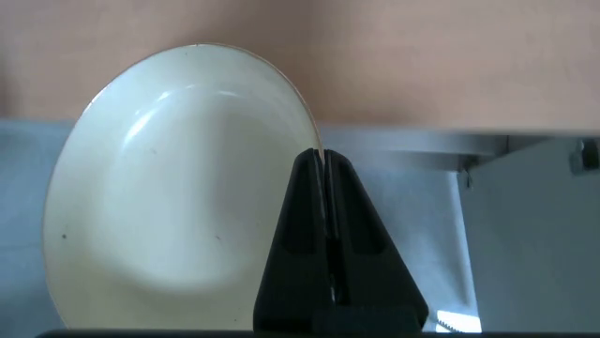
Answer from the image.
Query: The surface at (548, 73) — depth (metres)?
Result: 0.149 m
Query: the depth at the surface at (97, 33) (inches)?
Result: 9.5 in
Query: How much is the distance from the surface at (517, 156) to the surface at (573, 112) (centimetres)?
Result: 22.6 cm
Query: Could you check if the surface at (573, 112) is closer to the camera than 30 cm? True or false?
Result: True
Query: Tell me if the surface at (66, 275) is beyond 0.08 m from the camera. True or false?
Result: True
